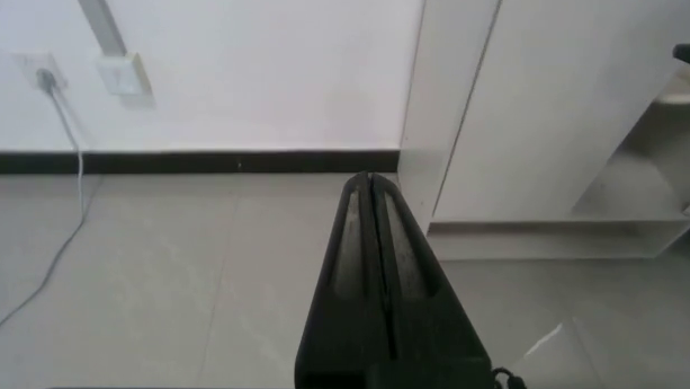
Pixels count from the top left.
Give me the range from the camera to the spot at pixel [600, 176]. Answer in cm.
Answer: 66.2 centimeters
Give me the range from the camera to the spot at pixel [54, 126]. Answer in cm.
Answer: 70.5 centimeters
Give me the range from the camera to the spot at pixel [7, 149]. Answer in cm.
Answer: 73.4 centimeters
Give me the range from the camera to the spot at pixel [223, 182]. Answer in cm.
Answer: 77.7 centimeters
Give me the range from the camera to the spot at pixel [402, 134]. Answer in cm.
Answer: 76.1 centimeters
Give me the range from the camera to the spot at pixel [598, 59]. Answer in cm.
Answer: 40.1 centimeters
